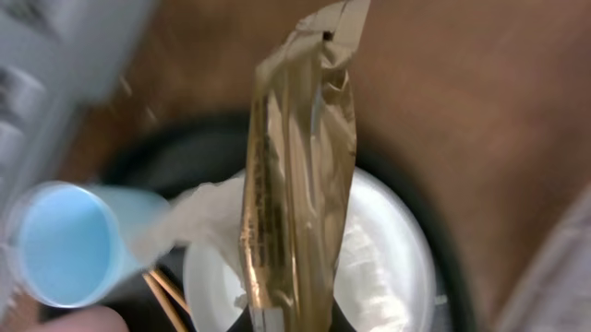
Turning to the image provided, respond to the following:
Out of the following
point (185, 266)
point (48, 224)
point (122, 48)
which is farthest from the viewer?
point (122, 48)

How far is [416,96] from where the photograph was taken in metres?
0.215

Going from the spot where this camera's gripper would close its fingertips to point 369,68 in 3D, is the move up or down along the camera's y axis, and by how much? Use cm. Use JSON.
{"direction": "up", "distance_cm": 10.6}

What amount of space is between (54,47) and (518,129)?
33.5cm

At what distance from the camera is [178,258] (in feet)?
0.813

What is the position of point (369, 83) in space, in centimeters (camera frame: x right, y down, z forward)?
(5.7, -6.0, 22.2)

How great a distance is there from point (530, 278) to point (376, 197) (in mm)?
117

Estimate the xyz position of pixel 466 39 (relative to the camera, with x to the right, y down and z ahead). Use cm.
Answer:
(12.2, -8.9, 20.9)

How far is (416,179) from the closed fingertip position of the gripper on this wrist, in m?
0.152

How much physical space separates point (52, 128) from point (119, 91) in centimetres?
6.1

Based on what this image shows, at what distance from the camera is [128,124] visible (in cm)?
25.8

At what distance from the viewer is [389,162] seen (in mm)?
218

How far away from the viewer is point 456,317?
203mm

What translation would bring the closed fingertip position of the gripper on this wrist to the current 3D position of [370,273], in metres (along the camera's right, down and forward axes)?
(0.056, 0.043, 0.118)

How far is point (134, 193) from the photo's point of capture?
21.0 centimetres

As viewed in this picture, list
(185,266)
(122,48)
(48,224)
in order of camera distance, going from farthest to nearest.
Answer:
(122,48), (185,266), (48,224)

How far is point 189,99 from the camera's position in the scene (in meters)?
0.248

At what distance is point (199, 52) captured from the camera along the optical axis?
24.6 cm

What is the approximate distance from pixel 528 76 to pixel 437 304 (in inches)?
6.65

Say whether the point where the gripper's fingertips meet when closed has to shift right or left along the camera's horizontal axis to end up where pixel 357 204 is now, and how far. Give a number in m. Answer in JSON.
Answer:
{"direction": "right", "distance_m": 0.046}

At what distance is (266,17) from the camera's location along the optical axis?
0.236 metres

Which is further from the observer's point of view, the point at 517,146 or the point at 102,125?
the point at 102,125

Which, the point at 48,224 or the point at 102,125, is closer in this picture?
the point at 48,224

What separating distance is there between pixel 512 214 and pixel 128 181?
11.72 inches

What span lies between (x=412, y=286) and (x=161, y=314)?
204 mm

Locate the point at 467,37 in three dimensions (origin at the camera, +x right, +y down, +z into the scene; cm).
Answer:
(12.3, -9.0, 20.9)
